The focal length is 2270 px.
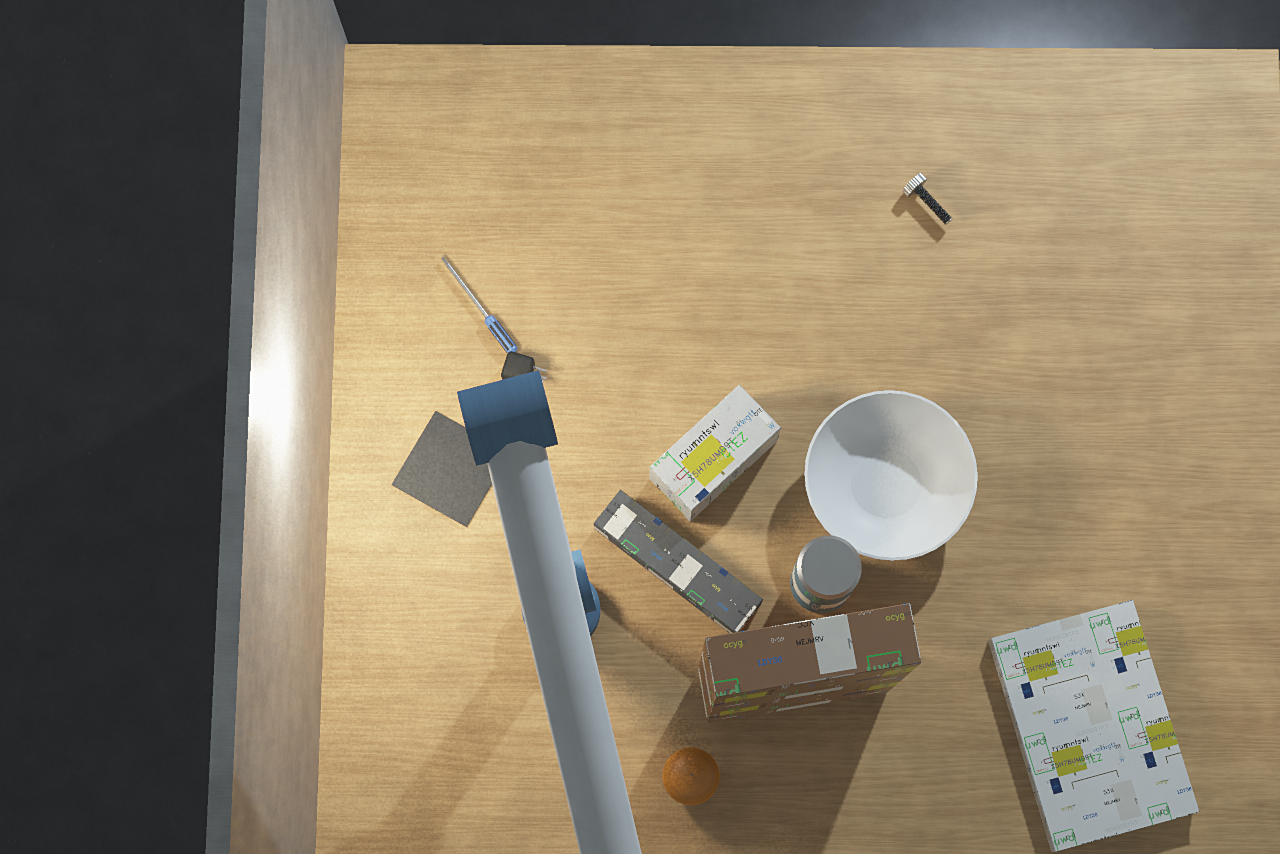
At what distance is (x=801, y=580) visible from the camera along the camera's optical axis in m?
2.31

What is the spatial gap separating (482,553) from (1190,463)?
77.1cm

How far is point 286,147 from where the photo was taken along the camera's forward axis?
2156 mm

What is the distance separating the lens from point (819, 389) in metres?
2.47

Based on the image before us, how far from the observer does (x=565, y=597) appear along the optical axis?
1.82 metres

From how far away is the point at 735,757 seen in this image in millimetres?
2393

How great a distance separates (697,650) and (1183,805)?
1.739 feet

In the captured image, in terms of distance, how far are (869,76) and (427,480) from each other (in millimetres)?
670

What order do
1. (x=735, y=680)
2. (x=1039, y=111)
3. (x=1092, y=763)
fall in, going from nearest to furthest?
(x=735, y=680) < (x=1092, y=763) < (x=1039, y=111)

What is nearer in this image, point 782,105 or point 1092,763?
point 1092,763

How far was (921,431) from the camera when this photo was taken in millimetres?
2445

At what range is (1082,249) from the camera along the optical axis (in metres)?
2.50

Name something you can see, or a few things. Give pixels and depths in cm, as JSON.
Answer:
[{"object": "tile", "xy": [445, 471], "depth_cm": 245.4}, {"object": "bolt", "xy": [926, 197], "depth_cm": 249.9}]

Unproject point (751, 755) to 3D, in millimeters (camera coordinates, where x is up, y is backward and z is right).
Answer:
(-346, -2394, 118)

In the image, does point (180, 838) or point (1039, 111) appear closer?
point (1039, 111)

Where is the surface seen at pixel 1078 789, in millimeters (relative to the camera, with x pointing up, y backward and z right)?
(-377, -2364, 456)

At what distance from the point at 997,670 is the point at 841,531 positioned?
0.726 feet

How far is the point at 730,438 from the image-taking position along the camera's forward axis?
2389 millimetres
